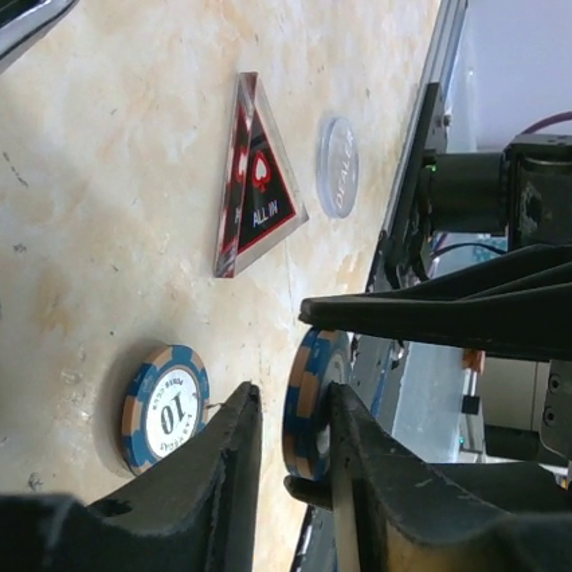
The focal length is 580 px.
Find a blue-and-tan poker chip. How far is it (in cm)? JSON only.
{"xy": [320, 368], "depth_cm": 13.7}
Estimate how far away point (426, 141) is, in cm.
45.5
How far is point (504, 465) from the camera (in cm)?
17.3
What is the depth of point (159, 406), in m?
0.16
